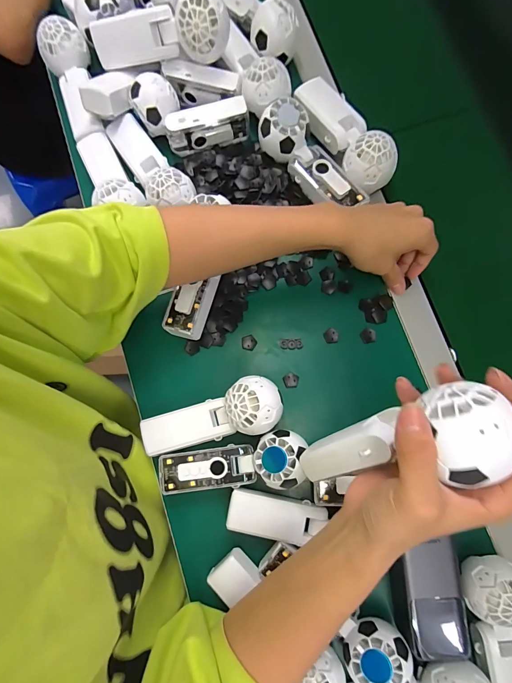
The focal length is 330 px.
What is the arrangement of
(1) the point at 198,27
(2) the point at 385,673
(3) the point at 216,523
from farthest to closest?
(1) the point at 198,27 > (3) the point at 216,523 > (2) the point at 385,673

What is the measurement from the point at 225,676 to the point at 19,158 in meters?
1.12

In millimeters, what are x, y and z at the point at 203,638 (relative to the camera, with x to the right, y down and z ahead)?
(-48, 273, 249)

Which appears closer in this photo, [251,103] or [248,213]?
[248,213]

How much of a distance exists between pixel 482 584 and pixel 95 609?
0.35m

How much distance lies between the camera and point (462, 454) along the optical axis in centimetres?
17.2

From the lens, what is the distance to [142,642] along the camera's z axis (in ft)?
0.82

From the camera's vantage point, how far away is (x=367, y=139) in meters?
0.44

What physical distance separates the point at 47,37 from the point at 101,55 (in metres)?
0.08

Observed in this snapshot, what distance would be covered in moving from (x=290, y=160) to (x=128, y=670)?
0.57 m

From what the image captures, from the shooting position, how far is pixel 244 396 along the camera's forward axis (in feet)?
1.08

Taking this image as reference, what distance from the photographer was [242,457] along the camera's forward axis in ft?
1.16

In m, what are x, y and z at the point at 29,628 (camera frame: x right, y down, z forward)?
(-0.129, 0.164, 0.155)

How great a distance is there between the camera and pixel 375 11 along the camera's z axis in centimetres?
71.5

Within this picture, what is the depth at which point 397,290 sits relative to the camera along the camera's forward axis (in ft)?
1.40

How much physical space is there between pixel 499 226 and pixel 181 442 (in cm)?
64.6

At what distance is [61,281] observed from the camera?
0.918 ft

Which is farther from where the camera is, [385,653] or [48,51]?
[48,51]

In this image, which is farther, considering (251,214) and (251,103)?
(251,103)

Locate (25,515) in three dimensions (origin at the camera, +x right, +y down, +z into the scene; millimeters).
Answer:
(-143, 110, 183)

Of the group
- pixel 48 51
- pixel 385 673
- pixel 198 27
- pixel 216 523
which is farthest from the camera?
pixel 48 51

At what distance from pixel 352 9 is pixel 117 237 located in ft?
2.26

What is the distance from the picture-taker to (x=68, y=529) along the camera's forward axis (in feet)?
0.68
